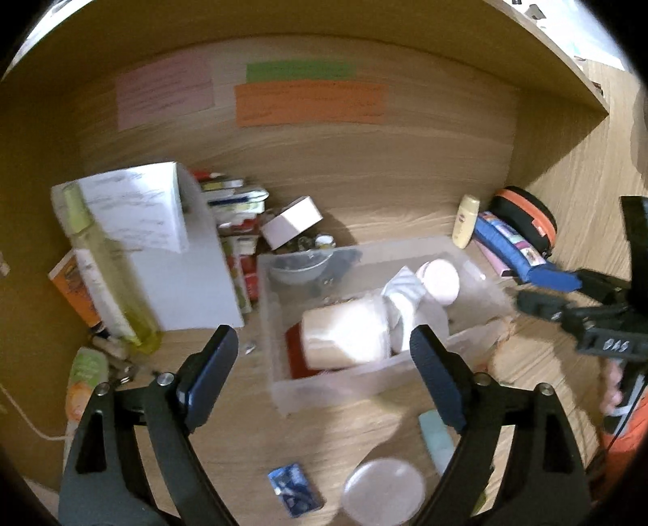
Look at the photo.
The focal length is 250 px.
> I want to know how far the yellow-green bottle near [109, 275] is from the camera. Roughly is fine. Reply in plain English.
Relative to the camera, the yellow-green bottle near [109, 275] sits at a depth of 18 centimeters.
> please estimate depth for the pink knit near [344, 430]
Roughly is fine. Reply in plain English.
I don't see the pink knit anywhere in the frame.
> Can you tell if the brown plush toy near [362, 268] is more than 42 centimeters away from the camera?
I'd need a view that shows the brown plush toy, and this one doesn't.
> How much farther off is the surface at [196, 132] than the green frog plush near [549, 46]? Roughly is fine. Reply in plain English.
I don't see a green frog plush.
> Can you estimate how far the cream roll near [344, 338] is from the surface at [195, 368]? Roughly is fine. Reply in plain English.
The surface at [195, 368] and the cream roll near [344, 338] are 12 centimeters apart.
